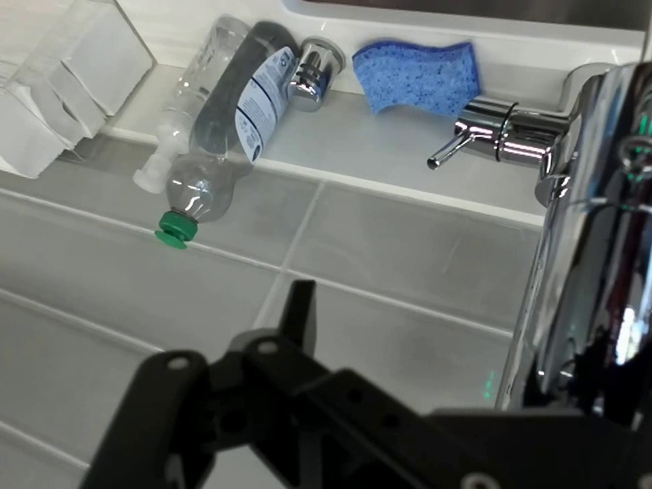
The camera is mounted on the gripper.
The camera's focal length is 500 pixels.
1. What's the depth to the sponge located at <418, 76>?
442 mm
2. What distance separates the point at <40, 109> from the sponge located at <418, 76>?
366 mm
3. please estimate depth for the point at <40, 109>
503 mm
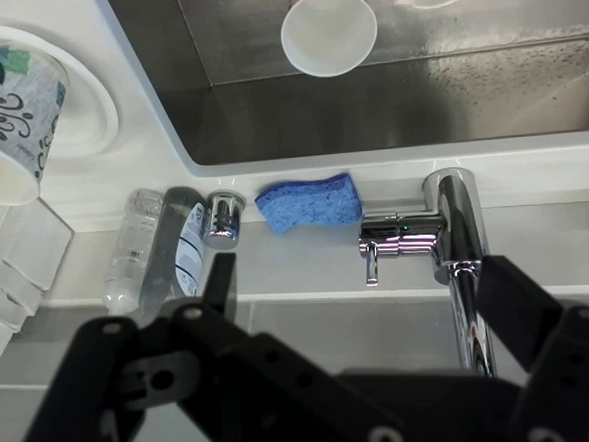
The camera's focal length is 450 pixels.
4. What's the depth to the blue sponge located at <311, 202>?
504 mm
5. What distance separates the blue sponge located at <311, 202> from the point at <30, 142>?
282 mm
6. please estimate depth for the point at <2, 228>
502 mm
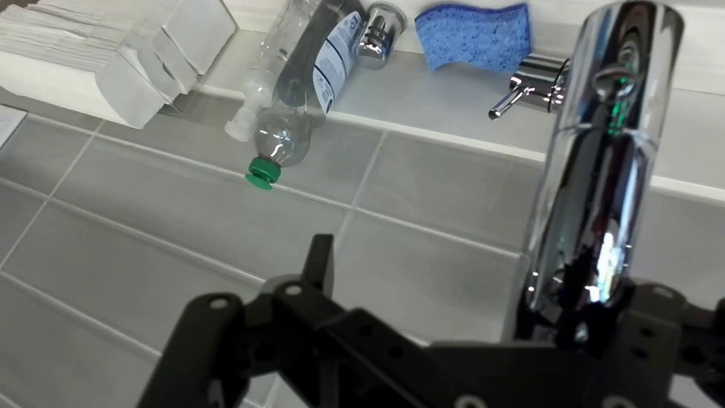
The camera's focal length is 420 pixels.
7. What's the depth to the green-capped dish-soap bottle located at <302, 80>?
411 mm
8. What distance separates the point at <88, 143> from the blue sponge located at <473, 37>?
522 mm
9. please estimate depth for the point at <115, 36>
467 mm
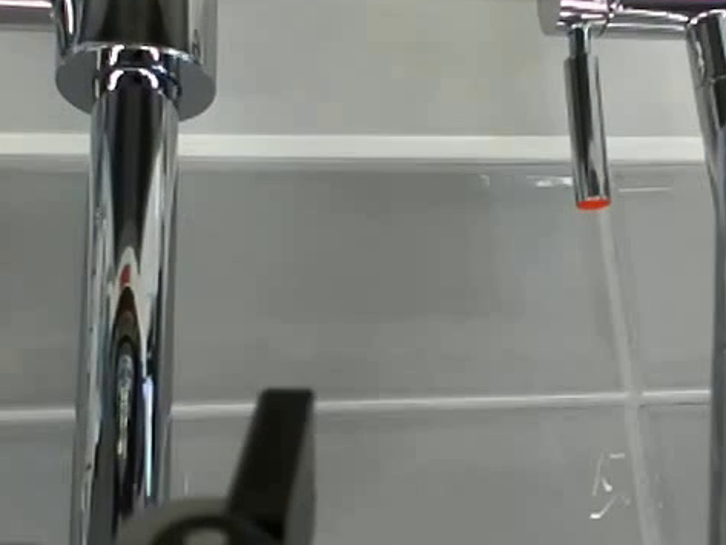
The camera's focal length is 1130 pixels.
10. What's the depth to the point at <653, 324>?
445 mm
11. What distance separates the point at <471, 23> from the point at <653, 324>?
144 mm
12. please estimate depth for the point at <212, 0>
390 mm
